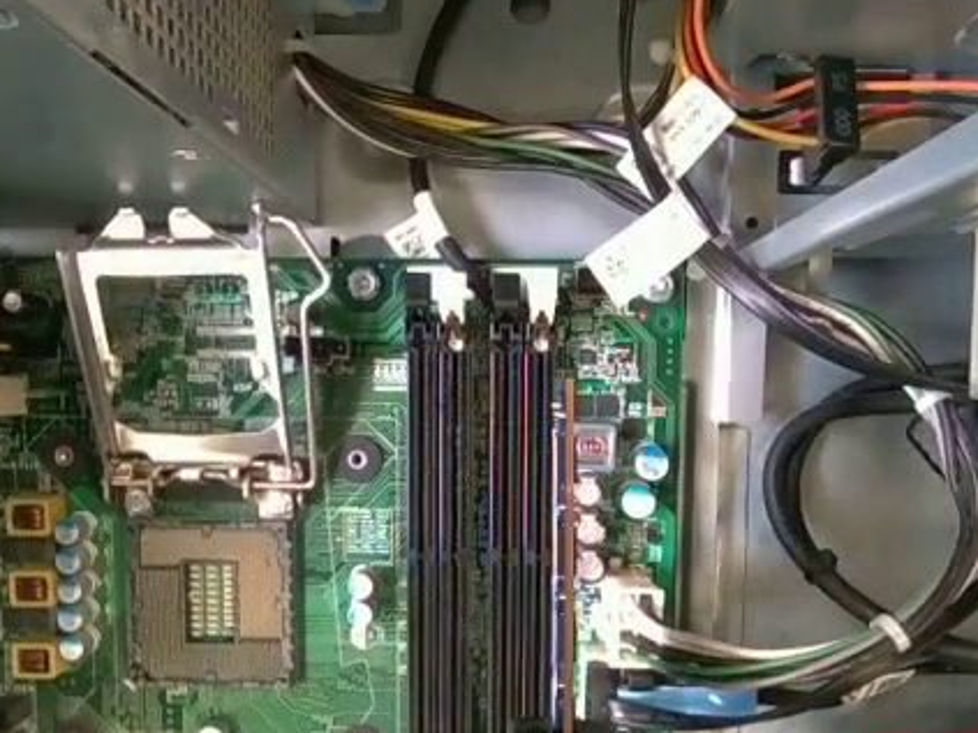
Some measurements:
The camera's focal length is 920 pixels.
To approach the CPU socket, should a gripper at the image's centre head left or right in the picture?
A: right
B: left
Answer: B: left
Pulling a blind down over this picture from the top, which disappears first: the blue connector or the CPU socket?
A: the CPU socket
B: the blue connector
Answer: A: the CPU socket
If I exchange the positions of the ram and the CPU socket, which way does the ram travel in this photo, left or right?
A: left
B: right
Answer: A: left
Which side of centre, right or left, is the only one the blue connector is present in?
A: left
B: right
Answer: B: right
